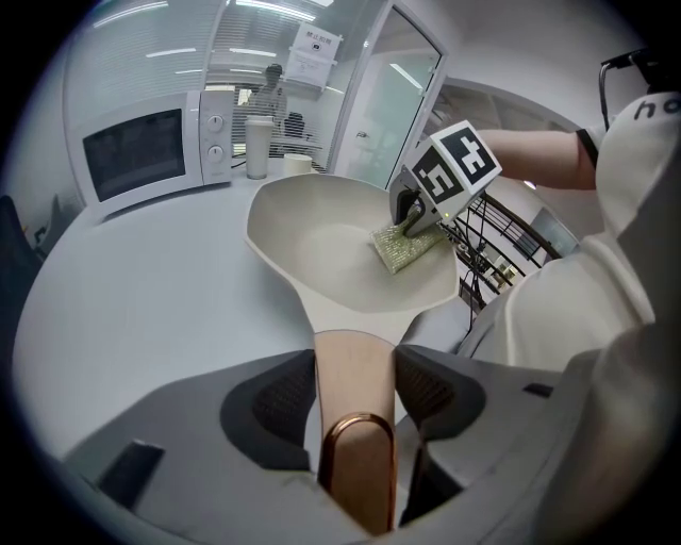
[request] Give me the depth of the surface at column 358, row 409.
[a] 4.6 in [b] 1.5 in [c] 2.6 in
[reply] c
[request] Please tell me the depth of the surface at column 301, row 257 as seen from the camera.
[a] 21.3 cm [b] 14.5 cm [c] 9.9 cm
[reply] a
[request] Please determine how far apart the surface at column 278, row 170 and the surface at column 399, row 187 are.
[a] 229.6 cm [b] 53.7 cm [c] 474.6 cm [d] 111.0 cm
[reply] b
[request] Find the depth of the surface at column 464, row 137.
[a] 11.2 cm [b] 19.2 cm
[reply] a
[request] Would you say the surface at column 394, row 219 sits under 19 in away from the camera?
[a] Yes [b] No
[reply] a
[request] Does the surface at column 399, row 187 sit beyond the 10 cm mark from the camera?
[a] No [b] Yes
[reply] b
